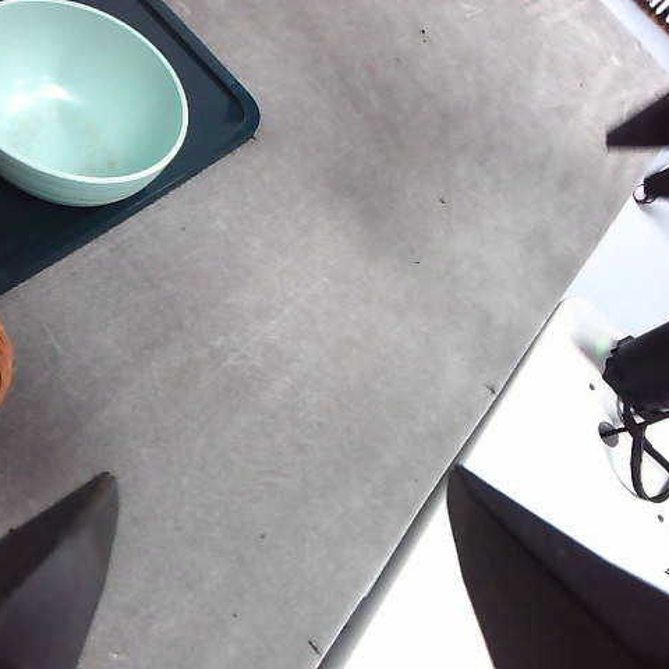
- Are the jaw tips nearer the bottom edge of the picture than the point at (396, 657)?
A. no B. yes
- A.
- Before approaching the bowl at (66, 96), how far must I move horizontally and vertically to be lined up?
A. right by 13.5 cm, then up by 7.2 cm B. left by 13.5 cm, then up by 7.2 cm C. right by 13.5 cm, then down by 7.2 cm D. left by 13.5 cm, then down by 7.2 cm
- B.
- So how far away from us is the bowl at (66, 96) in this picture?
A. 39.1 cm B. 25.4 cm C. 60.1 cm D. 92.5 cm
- A.
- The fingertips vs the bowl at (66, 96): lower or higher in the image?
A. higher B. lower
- B.
